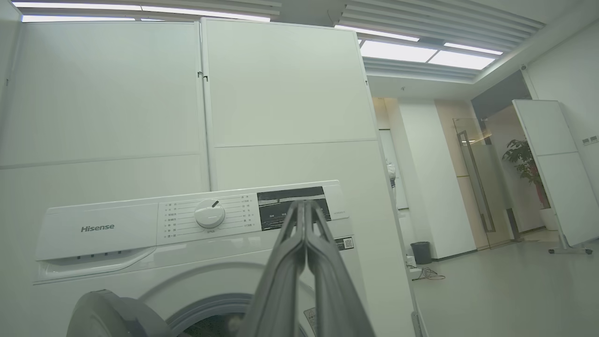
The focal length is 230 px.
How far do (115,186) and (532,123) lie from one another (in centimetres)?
360.0

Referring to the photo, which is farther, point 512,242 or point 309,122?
point 512,242

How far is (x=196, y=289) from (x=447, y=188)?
12.623 feet

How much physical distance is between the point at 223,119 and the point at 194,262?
0.679m

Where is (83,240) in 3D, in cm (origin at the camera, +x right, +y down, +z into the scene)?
(-38.0, 10.3, 38.6)

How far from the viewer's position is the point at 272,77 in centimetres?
103.0

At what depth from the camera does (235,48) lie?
3.353 ft

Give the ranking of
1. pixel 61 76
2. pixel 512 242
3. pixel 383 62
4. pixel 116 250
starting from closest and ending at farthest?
pixel 116 250
pixel 61 76
pixel 383 62
pixel 512 242

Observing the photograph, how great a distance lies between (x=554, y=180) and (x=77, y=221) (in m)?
3.631

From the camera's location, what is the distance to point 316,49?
1122 mm

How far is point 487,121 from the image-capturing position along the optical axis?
375.8 cm

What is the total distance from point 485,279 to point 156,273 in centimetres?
284.6

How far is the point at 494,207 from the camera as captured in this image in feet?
11.532

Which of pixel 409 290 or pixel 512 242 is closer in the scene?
pixel 409 290

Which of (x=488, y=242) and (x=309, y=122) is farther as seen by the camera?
(x=488, y=242)

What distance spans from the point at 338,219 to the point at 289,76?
802mm

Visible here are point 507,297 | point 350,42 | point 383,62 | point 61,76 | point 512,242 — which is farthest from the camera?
point 512,242

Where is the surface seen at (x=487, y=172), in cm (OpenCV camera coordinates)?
(302.9, -15.5, 361.0)

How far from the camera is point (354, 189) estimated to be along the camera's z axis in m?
1.147

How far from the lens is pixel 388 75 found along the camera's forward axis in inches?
117.30

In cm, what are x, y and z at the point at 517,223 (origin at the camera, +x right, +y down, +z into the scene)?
(341.5, 64.3, 347.3)

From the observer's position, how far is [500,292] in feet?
5.996

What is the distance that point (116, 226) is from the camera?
1.329 ft
